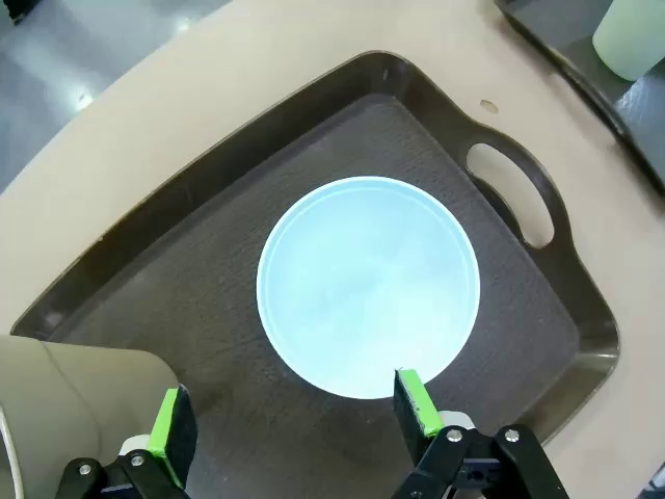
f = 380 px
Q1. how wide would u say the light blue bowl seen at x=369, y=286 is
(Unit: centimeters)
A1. Close to 11.3 cm.

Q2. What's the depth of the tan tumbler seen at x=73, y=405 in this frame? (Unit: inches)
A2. Looks like 4.5 in.

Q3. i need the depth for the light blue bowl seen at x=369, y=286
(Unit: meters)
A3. Around 0.187 m.

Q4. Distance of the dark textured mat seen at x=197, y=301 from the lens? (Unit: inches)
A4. Looks like 9.5 in.

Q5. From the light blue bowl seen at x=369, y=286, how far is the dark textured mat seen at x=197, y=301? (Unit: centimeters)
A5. roughly 12.1 cm

